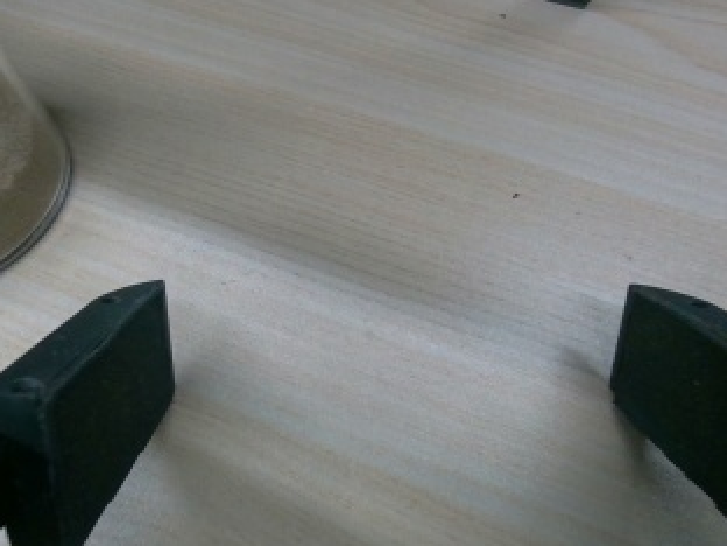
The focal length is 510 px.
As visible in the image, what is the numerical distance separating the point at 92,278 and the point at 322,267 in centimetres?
5.1

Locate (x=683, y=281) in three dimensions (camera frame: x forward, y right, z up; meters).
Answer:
(0.114, 0.071, -0.002)

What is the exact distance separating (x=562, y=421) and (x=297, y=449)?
0.167 feet

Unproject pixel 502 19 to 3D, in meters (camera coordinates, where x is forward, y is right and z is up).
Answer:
(0.154, 0.042, 0.077)

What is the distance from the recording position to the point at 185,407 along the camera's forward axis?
0.10 m

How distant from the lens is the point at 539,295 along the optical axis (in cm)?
11.1

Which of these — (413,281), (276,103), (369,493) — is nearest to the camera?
(369,493)

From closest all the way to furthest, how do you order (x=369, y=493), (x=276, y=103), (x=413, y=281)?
(x=369, y=493) → (x=413, y=281) → (x=276, y=103)

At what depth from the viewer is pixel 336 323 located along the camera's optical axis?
0.11m

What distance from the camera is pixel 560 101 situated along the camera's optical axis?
0.14 metres

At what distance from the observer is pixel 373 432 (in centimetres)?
9.6

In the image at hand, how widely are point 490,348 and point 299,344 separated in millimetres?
39

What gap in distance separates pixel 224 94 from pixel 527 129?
82 millimetres

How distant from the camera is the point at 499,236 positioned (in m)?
0.12

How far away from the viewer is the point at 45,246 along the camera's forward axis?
11.3cm

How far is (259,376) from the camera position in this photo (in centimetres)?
10.1

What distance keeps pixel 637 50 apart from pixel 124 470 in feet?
0.55

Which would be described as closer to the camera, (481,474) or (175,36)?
(481,474)

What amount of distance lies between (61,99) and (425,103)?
0.326 feet

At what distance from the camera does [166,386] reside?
0.277 feet

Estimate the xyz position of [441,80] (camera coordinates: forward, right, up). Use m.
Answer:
(0.142, 0.022, 0.054)

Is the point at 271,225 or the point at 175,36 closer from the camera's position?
the point at 271,225

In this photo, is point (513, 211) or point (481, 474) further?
point (513, 211)
